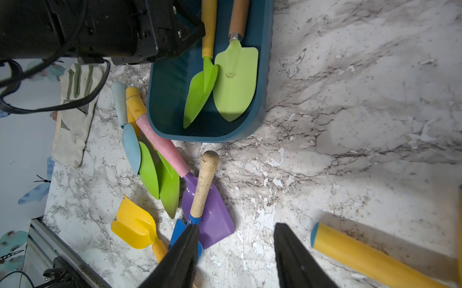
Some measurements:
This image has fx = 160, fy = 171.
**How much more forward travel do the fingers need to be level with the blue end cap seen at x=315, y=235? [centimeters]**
About 4.4 centimetres.

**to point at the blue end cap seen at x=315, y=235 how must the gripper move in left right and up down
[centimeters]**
8.2 centimetres right and 6.1 centimetres down.

